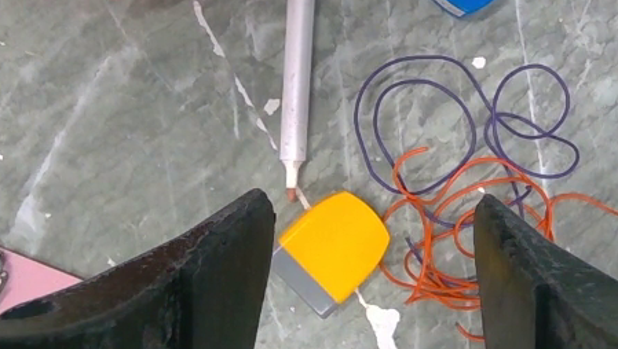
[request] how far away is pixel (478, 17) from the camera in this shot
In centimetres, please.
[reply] 30.9 cm.
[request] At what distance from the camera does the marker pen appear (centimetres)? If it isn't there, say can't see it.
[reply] Around 29.3 cm.
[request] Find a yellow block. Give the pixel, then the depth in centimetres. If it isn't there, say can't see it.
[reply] (336, 245), 28.6 cm
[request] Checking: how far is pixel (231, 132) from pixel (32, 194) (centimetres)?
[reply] approx 9.4 cm
